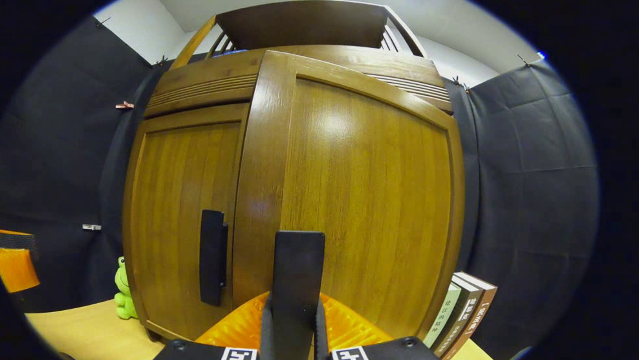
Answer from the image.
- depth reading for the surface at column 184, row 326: 8.7 inches
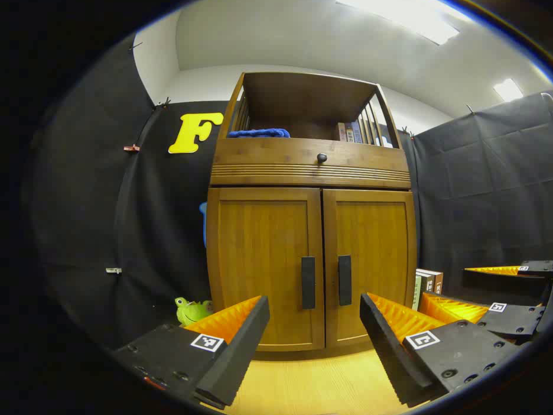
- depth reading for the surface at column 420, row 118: 57.1 inches
